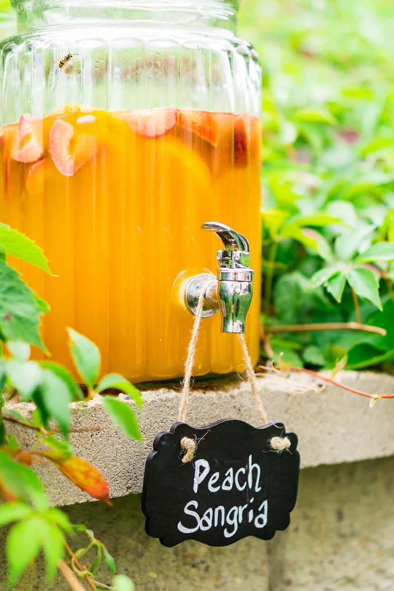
(1) Find the distance between the red leaf at column 82, row 475 and the sliced strawberry at column 149, row 120.
Solution: Around 0.254 m.
(2) How far apart are the black chalkboard sign at column 220, row 484 and the vine stem at column 327, row 327 in real space, point to point?
Solution: Around 0.251 m.
(3) how far between the spot at column 208, row 343 and the chrome spigot at column 226, row 282
Solution: Around 0.073 m.
(4) Do you think the black chalkboard sign at column 220, row 484 or the vine stem at column 327, row 327 is closer to the camera?
Solution: The black chalkboard sign.
